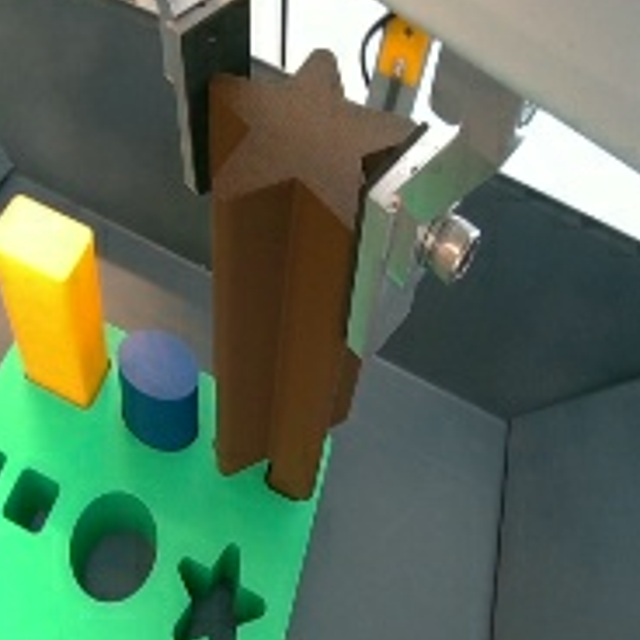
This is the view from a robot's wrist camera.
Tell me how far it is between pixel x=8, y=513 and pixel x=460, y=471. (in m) 0.339 m
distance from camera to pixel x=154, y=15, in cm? 40.6 cm
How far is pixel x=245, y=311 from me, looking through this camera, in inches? 5.8 in
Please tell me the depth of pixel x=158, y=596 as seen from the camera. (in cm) 30.9 cm
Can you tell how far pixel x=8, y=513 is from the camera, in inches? 12.5 in
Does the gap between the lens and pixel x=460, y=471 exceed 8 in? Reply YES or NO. YES
